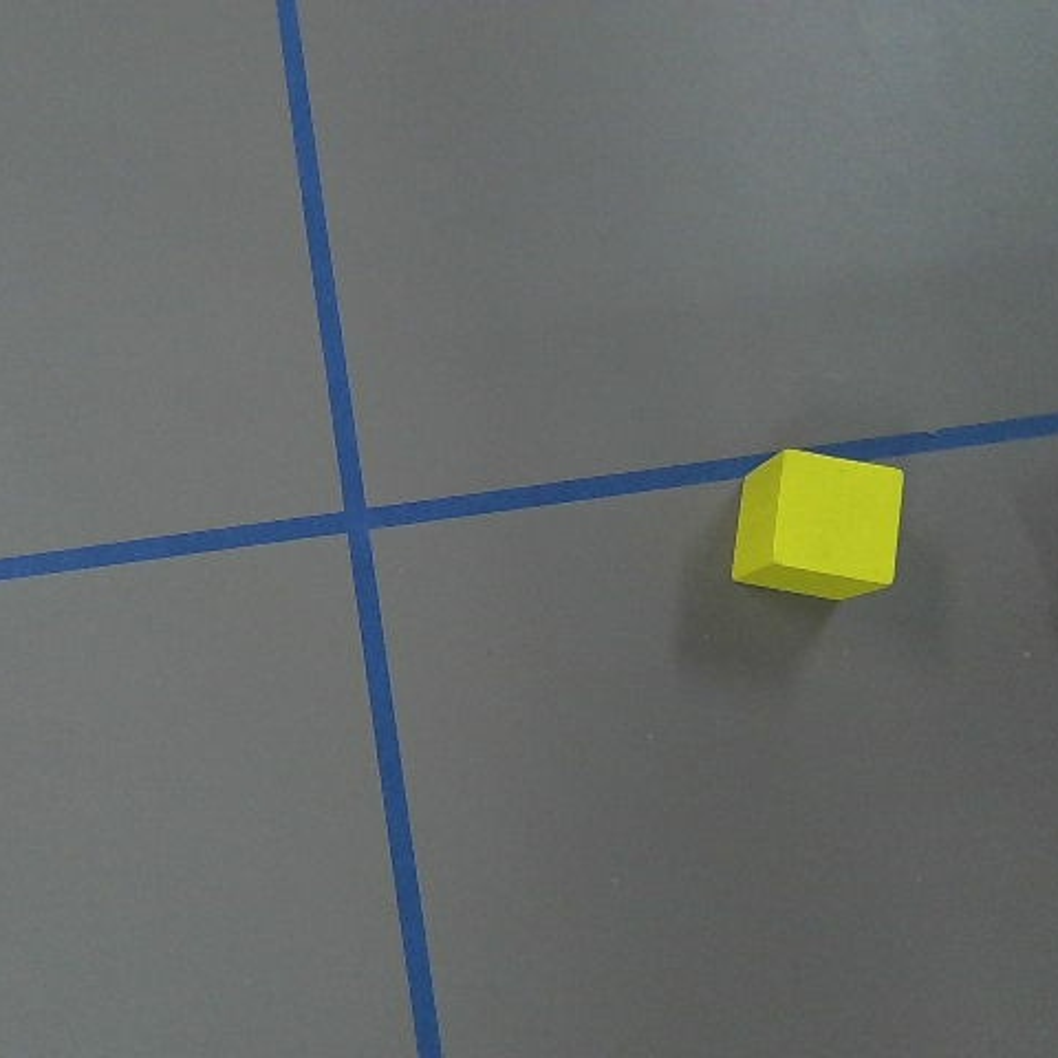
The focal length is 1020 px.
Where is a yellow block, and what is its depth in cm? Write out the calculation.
Position in the image: (818, 516)
Edges: (739, 515), (898, 535)
Size in the image = sqrt((898 - 739)^2 + (535 - 515)^2) = 160 px
Actual size ≈ 6.5 cm
Distance from the camera = focal length * actual size / size in the image = 1020 * 6.5 / 160 = 41.4 cm
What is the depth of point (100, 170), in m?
0.50
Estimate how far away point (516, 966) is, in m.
0.44
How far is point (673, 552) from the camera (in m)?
0.47
